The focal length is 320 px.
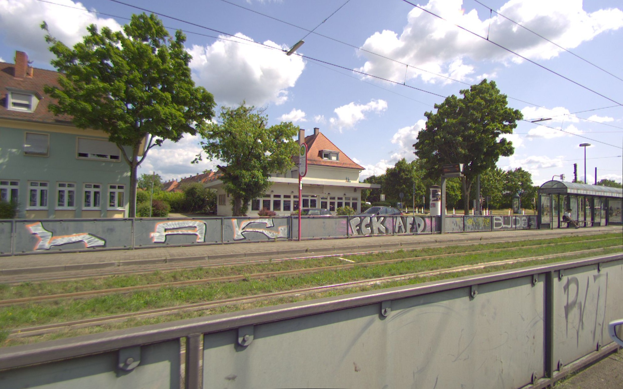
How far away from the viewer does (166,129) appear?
57.1 ft

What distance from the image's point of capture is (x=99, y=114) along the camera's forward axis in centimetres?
1703

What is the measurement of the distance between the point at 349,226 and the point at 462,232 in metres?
5.82

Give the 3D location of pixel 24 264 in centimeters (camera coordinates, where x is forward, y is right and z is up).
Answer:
(696, -631, -142)

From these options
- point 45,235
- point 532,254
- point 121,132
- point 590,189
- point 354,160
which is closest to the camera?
point 45,235

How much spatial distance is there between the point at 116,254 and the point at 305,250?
5124mm

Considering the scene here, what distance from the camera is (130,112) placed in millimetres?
21096

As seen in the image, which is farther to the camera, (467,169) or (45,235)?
(467,169)

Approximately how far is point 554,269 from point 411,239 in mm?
5305

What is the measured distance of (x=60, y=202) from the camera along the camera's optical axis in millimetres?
20782

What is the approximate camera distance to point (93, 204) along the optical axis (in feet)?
71.2

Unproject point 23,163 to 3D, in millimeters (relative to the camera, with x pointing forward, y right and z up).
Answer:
(19782, -17988, 1964)

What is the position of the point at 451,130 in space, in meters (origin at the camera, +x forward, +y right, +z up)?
(30.51, 13.16, 6.10)

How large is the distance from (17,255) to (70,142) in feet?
53.2

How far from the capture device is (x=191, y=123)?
1973 centimetres

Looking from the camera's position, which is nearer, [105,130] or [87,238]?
[87,238]

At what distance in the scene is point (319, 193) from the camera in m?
32.6

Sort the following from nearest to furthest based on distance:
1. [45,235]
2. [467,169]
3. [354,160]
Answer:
[45,235] < [467,169] < [354,160]

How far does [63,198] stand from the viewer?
68.4ft

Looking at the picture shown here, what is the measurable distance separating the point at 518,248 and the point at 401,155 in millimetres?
45900

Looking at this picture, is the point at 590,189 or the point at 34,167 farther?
the point at 590,189

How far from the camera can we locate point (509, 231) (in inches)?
630

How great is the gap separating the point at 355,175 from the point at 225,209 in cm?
1966
